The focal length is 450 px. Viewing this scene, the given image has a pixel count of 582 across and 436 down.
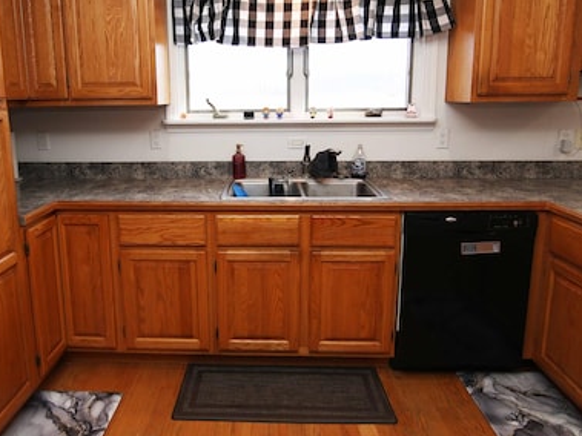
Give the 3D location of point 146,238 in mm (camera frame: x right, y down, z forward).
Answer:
(-719, 98, 2162)

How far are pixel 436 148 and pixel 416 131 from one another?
0.16 meters

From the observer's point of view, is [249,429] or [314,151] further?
[314,151]

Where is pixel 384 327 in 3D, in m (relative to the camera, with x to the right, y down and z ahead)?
(0.45, 0.53, 2.34)

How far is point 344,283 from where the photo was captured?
2275 mm

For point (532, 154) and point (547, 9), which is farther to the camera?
point (532, 154)

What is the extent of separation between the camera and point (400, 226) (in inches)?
87.3

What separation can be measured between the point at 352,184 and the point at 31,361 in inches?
72.6

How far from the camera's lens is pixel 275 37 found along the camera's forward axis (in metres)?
2.49

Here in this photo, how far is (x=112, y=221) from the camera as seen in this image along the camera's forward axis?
7.01 feet

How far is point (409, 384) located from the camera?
234 cm

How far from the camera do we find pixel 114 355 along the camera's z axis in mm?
2411

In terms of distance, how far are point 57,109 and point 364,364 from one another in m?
2.30

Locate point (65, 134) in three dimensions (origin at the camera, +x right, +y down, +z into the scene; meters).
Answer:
(-1.40, -0.52, 2.61)

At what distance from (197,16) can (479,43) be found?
1521 mm

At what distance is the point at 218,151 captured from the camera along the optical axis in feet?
8.87

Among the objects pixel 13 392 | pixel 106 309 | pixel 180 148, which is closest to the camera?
pixel 13 392

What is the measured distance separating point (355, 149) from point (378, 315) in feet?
3.26

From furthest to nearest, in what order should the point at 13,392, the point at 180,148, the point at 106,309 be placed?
1. the point at 180,148
2. the point at 106,309
3. the point at 13,392

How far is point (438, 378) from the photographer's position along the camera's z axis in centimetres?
240

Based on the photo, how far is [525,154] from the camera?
2.81 meters

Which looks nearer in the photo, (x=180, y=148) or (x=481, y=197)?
(x=481, y=197)

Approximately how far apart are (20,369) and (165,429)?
0.67m
